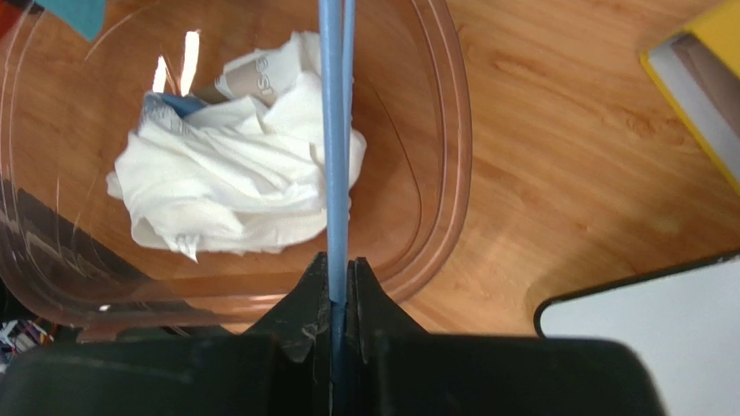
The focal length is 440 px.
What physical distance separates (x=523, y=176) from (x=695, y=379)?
0.19 metres

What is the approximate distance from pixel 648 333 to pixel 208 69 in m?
0.46

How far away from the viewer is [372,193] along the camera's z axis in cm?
42.2

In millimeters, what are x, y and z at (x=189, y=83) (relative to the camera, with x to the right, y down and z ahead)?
(-195, -134, 461)

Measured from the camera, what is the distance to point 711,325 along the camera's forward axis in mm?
289

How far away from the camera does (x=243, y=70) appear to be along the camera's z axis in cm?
38.0

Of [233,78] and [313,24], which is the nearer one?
[233,78]

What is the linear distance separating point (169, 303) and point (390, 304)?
31.3 centimetres

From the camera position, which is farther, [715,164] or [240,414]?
[715,164]

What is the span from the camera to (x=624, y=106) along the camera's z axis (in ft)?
1.28

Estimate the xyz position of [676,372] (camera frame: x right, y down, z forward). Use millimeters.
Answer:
(211, 113, 308)

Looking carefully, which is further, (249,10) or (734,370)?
(249,10)

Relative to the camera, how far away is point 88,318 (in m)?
0.36

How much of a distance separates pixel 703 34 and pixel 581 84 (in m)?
0.10

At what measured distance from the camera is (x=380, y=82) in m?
0.42

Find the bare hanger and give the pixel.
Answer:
(333,125)

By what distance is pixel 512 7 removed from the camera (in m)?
0.41

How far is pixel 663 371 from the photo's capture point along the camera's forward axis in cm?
31.3
